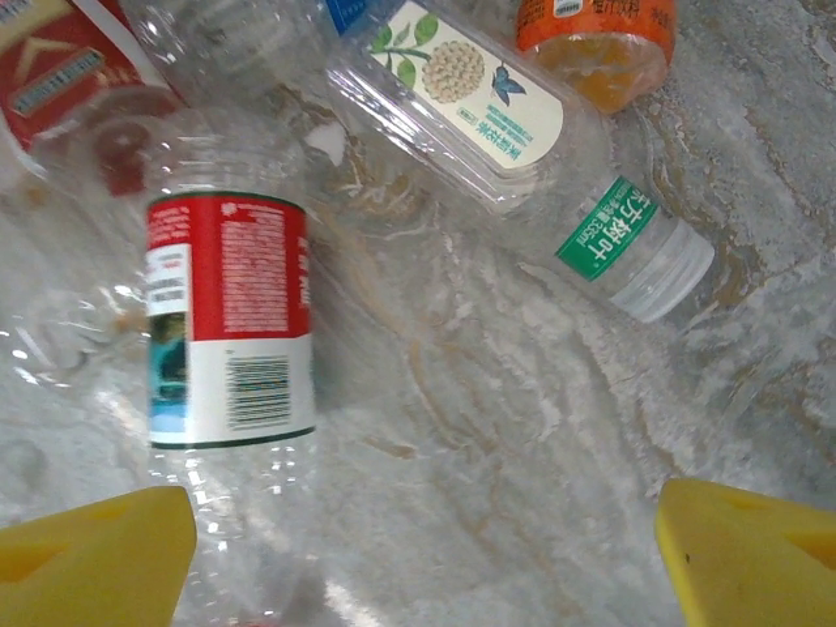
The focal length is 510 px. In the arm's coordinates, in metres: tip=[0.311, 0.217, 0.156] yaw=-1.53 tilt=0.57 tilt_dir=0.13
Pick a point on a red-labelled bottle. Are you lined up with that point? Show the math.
Red-labelled bottle: at (229, 320)
Spot straight below the gripper: (442, 432)
Offset right in the image ≈ -0.073 m
Offset up in the image ≈ 0.046 m
Image right, in the arm's axes = (cos(yaw), sin(yaw)) = (cos(-1.53), sin(-1.53)) = (0.041, -0.999)
Image up, in the arm's axes = (-sin(yaw), cos(yaw)) = (0.999, 0.041)
Move = offset right × image right + offset up × image up = -0.073 × (0.041, -0.999) + 0.046 × (0.999, 0.041) = (0.043, 0.075) m
Target = tip + move = (0.311, 0.217) + (0.043, 0.075) = (0.354, 0.292) m
Length of the move = √(0.043² + 0.075²) = 0.086 m
Lined up (within 0.02 m)? 0.086 ≥ 0.02, so no
